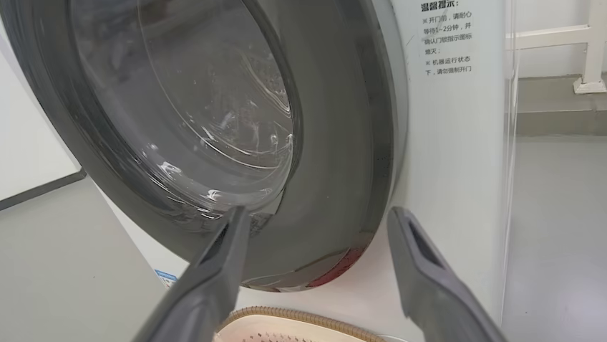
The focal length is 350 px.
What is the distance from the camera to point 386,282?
376 millimetres

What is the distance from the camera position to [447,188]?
0.905 feet

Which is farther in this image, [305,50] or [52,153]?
[52,153]

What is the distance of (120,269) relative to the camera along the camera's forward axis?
0.930 m

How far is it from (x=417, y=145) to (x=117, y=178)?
385 mm

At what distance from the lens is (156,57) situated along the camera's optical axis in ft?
1.329

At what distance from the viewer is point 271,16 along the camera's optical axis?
22.5cm

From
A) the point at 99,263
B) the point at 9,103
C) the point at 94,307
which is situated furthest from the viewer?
the point at 9,103

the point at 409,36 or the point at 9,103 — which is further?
the point at 9,103

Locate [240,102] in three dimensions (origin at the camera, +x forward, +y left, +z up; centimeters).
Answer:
(38.1, 6.8, 7.5)

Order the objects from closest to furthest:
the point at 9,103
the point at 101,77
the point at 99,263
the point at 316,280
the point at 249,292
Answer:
the point at 316,280, the point at 101,77, the point at 249,292, the point at 99,263, the point at 9,103

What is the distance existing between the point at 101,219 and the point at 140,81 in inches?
37.55

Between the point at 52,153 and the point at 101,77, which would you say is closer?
the point at 101,77

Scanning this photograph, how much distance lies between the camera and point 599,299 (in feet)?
1.754

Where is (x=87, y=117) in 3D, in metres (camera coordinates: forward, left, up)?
(0.445, 0.275, 0.068)

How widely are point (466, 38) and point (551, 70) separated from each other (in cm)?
100.4

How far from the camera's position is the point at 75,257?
104.1 cm

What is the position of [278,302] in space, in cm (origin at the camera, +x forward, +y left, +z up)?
(51.2, 3.6, -18.8)

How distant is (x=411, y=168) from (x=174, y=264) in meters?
0.483

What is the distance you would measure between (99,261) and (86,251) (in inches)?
3.75

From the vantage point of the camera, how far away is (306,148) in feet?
0.910

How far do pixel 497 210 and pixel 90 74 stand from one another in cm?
45.5

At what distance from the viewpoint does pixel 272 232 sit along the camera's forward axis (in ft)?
1.191
